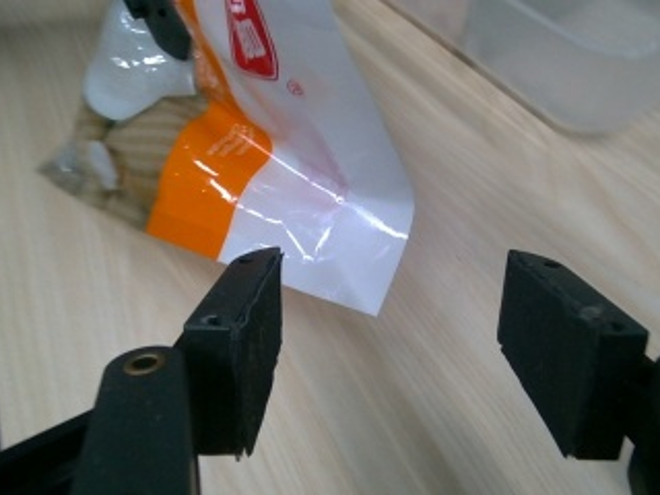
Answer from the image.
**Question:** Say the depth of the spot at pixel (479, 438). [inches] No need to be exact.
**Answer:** 6 in

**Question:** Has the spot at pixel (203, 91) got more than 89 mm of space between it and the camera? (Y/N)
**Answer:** Y

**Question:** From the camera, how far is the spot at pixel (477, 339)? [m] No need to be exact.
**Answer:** 0.16 m

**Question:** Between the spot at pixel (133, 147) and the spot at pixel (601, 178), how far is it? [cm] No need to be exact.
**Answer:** 20 cm

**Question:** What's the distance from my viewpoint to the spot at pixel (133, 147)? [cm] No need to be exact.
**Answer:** 18 cm

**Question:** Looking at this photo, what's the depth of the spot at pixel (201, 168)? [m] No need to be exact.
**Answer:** 0.16 m

